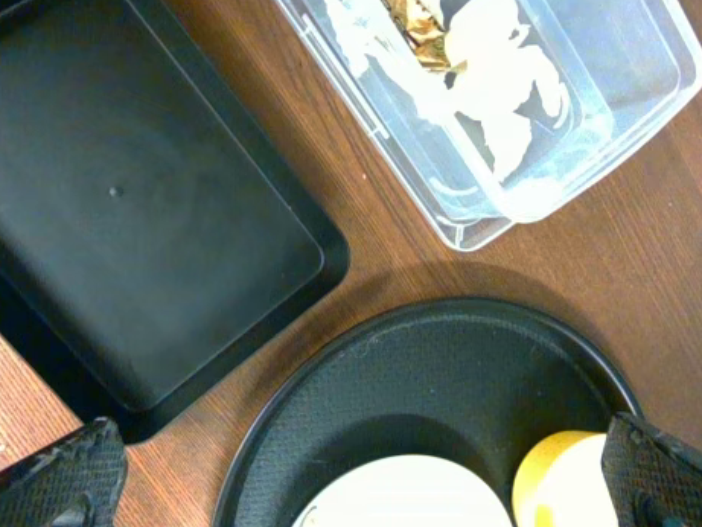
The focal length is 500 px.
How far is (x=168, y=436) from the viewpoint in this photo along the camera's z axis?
1.070ft

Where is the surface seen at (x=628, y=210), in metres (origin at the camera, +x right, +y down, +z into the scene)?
(0.244, -0.046, 0.426)

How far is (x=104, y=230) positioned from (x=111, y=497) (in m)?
0.26

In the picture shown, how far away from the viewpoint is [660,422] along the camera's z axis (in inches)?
16.72

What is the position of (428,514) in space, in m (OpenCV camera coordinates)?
(0.058, 0.186, 0.361)

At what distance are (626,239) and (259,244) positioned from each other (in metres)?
0.32

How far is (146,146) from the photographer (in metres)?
0.33

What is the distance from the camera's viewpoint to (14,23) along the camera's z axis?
312 millimetres

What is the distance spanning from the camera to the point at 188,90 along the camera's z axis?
0.34 meters

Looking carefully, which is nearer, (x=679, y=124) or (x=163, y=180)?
(x=163, y=180)

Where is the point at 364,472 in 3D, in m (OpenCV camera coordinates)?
(0.010, 0.148, 0.347)

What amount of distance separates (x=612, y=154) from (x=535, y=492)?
239 millimetres

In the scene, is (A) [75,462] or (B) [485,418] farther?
(B) [485,418]

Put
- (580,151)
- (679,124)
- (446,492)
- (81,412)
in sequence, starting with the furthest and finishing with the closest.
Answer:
(679,124)
(580,151)
(446,492)
(81,412)

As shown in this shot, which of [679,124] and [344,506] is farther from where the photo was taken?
[679,124]

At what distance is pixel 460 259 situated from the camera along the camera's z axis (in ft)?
1.26

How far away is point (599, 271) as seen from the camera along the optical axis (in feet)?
1.36

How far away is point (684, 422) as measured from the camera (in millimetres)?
431

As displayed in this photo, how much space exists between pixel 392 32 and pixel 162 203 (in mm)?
180

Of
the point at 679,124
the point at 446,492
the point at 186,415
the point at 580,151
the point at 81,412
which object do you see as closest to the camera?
the point at 81,412

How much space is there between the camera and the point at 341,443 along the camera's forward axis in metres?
0.35

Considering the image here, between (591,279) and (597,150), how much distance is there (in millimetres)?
131

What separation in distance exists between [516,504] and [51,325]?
13.70 inches
